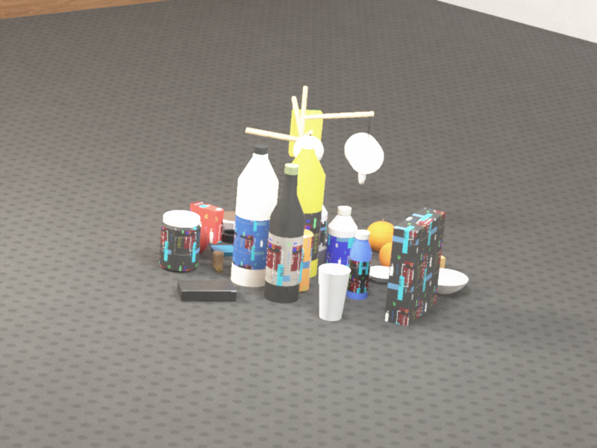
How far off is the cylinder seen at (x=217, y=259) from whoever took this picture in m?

4.36

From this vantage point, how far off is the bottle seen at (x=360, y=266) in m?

4.22

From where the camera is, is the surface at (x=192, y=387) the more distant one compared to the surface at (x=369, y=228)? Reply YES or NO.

NO.

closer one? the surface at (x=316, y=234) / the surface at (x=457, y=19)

surface at (x=316, y=234)

